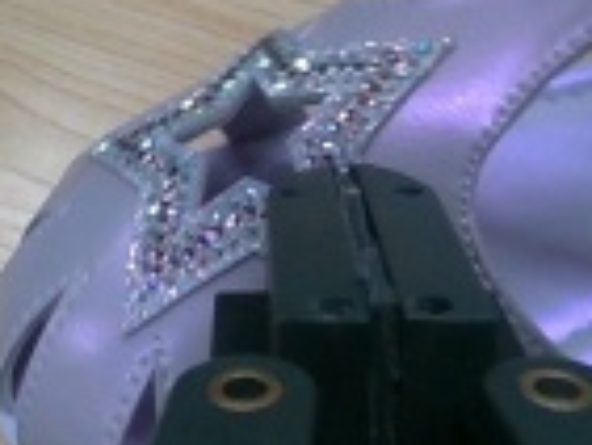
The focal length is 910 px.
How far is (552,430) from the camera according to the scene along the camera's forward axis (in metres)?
0.07

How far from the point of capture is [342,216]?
0.320 feet

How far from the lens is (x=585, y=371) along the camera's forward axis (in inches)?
3.00

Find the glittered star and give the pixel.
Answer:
(254, 161)

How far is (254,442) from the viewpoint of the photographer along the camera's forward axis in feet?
0.22

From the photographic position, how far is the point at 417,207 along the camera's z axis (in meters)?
0.10

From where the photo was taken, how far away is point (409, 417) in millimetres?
80

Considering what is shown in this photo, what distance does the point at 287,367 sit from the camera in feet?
0.25
